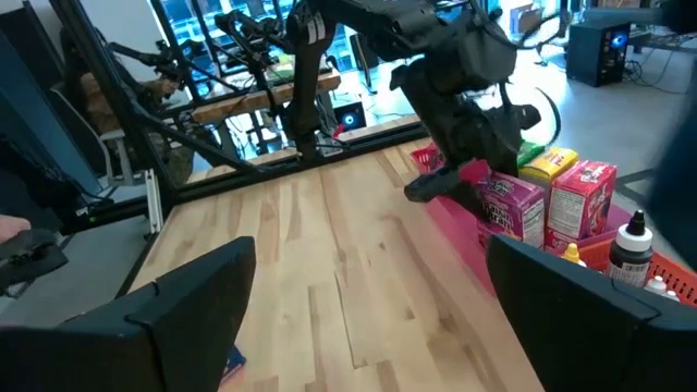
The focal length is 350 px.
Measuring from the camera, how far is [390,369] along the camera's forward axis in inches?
15.31

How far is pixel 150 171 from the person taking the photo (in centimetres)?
82.2

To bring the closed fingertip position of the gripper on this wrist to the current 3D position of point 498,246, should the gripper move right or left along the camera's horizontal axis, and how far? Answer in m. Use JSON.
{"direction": "right", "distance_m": 0.033}

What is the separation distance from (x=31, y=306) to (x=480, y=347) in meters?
2.717

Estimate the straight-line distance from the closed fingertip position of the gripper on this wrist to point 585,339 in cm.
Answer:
5.5

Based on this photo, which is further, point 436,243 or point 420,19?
point 436,243

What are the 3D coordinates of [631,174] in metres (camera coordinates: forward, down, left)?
(1.892, -0.101, -1.538)

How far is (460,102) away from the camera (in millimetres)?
403

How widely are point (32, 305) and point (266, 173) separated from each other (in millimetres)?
2214

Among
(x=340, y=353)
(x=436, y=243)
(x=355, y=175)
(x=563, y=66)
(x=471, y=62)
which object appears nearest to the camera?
(x=471, y=62)

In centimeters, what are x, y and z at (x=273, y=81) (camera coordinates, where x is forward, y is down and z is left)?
(185.2, -58.8, 37.7)

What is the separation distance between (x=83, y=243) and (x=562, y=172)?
3.216 metres

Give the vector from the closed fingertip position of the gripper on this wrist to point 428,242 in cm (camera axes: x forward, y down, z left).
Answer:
(44.9, 5.8, -11.9)

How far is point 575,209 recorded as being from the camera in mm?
396

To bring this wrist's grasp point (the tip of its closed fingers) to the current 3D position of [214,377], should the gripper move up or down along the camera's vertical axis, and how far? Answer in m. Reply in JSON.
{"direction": "down", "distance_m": 0.024}

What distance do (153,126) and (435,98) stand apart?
65.7 centimetres

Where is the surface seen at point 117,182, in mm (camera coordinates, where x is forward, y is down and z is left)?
(2418, -76, 1573)

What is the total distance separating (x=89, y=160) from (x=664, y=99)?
4864 mm

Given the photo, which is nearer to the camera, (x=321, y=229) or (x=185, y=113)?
(x=321, y=229)

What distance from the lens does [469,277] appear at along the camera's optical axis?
478 millimetres

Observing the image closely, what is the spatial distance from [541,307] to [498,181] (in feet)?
1.256

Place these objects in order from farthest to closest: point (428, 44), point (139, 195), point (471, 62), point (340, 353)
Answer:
point (139, 195)
point (340, 353)
point (428, 44)
point (471, 62)

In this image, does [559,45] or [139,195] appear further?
[559,45]

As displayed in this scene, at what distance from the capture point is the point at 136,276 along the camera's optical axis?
0.653 meters

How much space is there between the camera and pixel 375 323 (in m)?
0.446

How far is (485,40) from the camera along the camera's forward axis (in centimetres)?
33.7

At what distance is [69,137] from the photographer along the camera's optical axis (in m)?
3.221
